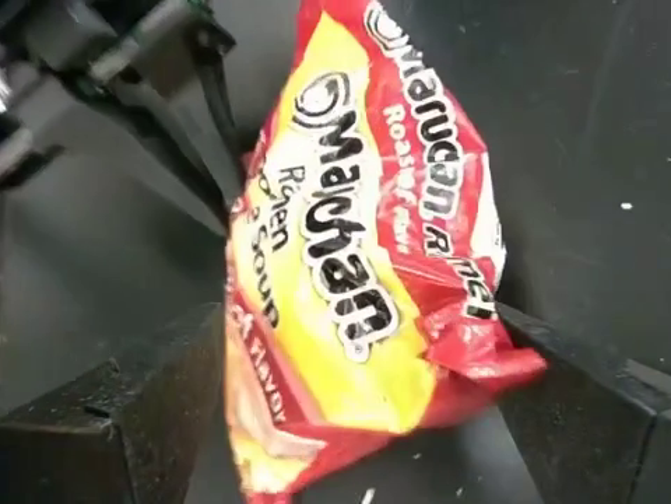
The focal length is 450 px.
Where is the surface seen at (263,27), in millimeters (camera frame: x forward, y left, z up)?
(232, 37, 115)

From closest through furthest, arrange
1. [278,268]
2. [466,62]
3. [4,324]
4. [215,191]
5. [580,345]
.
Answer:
1. [580,345]
2. [278,268]
3. [466,62]
4. [215,191]
5. [4,324]

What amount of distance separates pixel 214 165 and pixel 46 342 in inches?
5.85

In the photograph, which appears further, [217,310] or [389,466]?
[389,466]

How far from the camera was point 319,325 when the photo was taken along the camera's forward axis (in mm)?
105

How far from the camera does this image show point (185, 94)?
0.176 meters

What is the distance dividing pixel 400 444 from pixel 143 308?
13.7cm

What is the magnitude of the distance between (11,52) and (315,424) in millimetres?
164

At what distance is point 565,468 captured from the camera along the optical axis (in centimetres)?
7.7

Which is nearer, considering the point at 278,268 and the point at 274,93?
the point at 278,268

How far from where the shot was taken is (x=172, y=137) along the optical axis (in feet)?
0.603

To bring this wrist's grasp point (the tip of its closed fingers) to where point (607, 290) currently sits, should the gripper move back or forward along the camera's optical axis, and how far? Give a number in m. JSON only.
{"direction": "forward", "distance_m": 0.020}

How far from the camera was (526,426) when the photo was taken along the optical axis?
88 millimetres

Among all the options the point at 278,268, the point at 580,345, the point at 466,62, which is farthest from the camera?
the point at 466,62

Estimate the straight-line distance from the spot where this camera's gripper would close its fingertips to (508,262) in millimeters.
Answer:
60

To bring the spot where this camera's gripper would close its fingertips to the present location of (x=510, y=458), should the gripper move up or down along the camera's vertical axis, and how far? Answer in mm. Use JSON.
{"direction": "down", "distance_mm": 39}

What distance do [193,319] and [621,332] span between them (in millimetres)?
111

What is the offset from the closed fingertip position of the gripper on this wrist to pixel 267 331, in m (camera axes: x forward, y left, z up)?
(0.005, 0.024, -0.001)

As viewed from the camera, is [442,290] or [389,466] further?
[389,466]

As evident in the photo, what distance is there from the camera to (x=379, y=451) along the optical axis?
14.6cm

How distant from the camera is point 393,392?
0.095 m

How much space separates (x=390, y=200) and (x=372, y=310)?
0.025m

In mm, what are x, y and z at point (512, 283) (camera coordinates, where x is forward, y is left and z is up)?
(142, -54, -10)

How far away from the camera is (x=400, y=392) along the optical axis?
94mm

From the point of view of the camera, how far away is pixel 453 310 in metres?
0.093

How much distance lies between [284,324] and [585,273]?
88 millimetres

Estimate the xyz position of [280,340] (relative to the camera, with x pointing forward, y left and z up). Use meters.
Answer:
(0.111, 0.014, -0.022)
